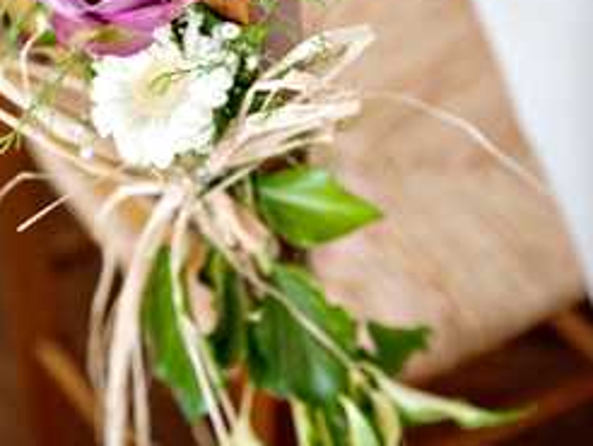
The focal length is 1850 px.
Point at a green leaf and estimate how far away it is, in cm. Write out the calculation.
Location: (169, 336)
Edge pixels: (157, 254), (189, 420)
Size in pixels = √((189 - 157)² + (420 - 254)²) = 169 px
Actual size ≈ 6.1 cm
Depth = focal length × actual size / size in pixels = 1850 × 6.1 / 169 = 66.8 cm
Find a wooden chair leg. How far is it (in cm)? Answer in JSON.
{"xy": [27, 321], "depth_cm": 94.3}
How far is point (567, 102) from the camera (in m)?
0.752
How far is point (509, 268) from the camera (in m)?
0.796
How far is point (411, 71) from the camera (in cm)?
86.8
